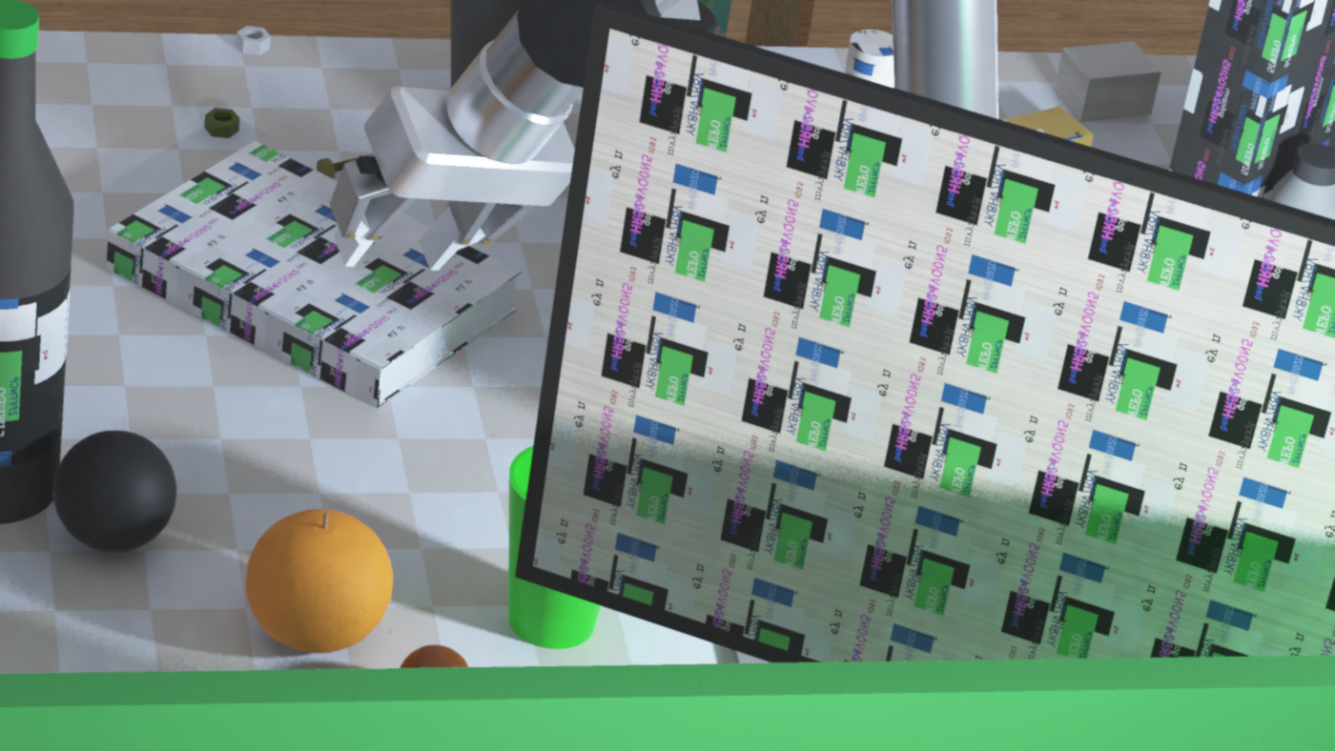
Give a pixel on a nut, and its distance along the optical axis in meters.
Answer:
[221,123], 2.499 meters

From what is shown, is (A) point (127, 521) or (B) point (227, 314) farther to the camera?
(B) point (227, 314)

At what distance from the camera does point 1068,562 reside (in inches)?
73.88

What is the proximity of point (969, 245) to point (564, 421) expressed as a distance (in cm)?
24.6

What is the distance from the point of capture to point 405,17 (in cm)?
401.9

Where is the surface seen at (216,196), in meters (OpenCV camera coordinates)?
(-0.274, -0.109, 2.396)

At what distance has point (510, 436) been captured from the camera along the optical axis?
89.91 inches

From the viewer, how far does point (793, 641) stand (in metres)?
1.959

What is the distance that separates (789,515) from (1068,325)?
0.190m

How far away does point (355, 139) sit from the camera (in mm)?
2524

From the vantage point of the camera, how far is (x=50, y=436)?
214.3 cm

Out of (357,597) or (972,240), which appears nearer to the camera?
(972,240)

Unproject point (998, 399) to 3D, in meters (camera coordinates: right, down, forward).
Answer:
(0.155, 0.011, 1.842)

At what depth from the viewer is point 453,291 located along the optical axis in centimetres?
234.6

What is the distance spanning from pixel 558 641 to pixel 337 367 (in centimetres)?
26.0

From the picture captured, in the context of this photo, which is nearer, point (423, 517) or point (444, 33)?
point (423, 517)

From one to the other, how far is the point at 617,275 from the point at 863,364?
12.6 centimetres

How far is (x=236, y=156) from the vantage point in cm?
243.5
